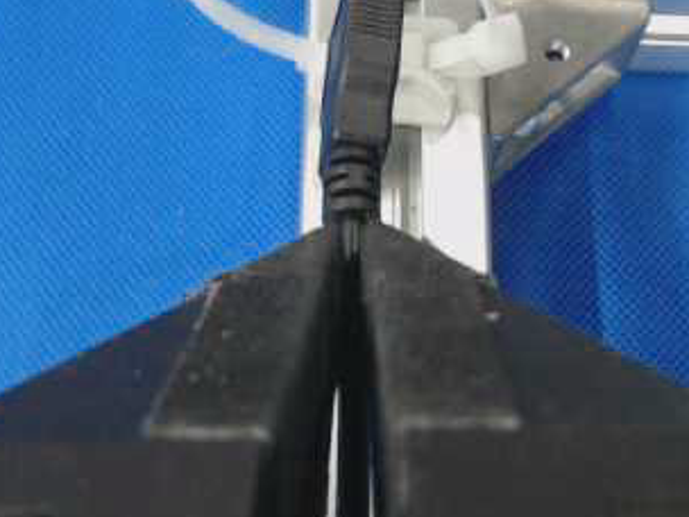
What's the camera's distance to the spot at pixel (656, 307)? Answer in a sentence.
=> That's 25.2 cm.
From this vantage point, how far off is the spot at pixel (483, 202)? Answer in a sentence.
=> I'd say 22.7 cm.
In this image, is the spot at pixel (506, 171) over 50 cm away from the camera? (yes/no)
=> No.
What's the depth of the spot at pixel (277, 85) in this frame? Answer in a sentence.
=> That's 27.0 cm.
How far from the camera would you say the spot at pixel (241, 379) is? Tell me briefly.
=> 10.6 cm.
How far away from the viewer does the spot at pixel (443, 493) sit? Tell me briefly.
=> Close to 8.7 cm.
